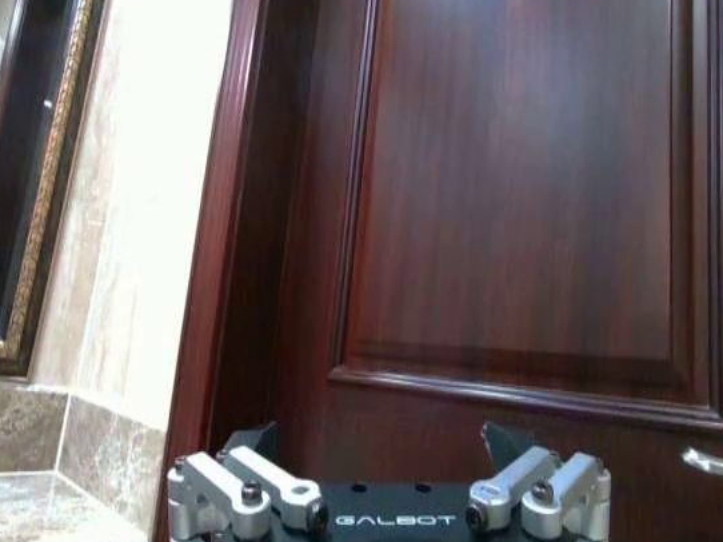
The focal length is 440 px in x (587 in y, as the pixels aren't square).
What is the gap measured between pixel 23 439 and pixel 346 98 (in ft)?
2.309

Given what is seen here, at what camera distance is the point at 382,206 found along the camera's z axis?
590mm

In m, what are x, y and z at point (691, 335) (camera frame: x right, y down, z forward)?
(0.278, 0.041, 0.362)

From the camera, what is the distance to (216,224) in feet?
2.031

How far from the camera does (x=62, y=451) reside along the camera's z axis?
0.769 metres

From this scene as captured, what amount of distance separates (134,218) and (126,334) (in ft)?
0.578

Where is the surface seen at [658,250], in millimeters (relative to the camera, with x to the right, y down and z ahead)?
(268, -14, 390)

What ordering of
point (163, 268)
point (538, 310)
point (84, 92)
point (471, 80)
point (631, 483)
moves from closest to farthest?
1. point (631, 483)
2. point (538, 310)
3. point (471, 80)
4. point (163, 268)
5. point (84, 92)

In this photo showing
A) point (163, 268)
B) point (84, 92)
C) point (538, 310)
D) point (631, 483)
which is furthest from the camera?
point (84, 92)

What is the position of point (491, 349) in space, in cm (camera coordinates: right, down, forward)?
(14.0, 6.3, 46.4)

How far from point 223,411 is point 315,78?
42.4 centimetres

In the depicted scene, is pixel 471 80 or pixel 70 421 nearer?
pixel 471 80

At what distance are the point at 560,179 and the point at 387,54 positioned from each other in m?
0.301

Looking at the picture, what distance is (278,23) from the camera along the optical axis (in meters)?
0.691

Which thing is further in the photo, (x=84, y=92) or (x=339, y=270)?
(x=84, y=92)

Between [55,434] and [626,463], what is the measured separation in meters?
0.888

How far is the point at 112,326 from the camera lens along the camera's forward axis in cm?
78.8

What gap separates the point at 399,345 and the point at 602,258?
0.231m

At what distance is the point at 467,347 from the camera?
0.479 metres

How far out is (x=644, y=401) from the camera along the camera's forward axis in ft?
1.216

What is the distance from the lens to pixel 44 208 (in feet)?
2.533

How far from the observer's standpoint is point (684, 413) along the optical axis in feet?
1.153

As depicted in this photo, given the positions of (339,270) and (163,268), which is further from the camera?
(163,268)
